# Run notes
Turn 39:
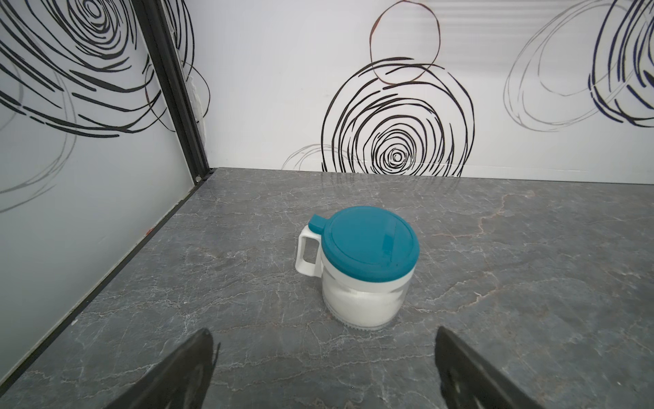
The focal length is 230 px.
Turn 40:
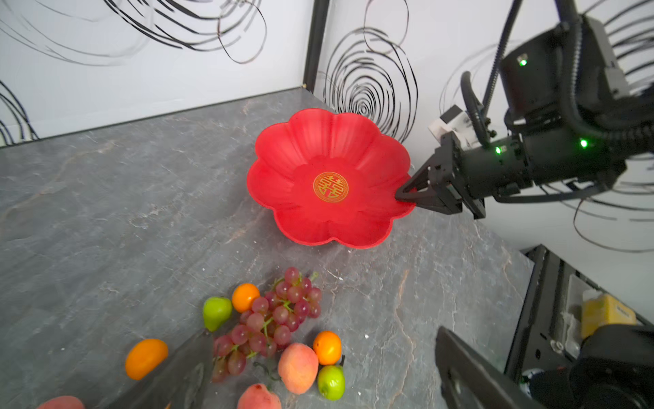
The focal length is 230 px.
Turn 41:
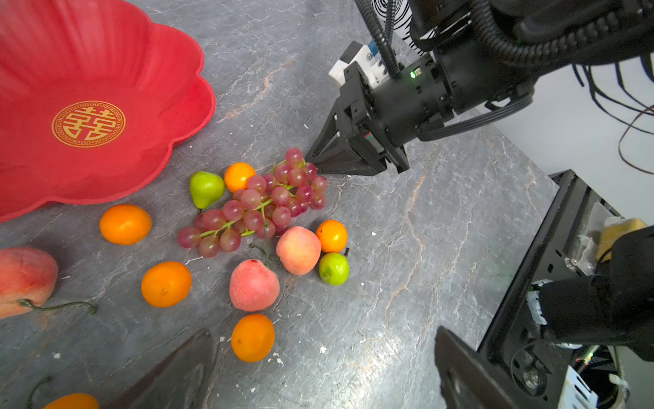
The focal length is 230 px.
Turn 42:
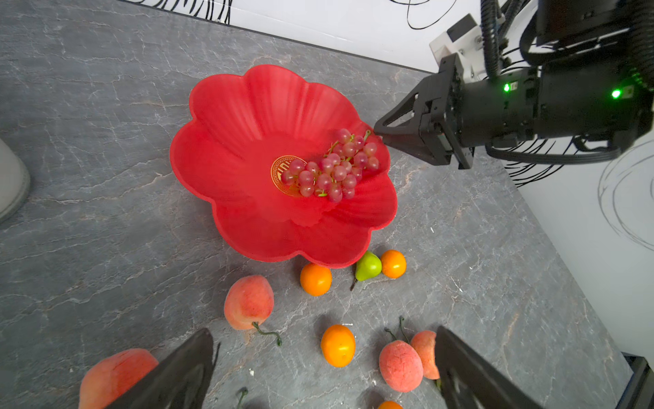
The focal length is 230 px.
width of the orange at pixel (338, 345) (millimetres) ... 33
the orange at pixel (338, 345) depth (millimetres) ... 210
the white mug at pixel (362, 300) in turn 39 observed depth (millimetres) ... 189
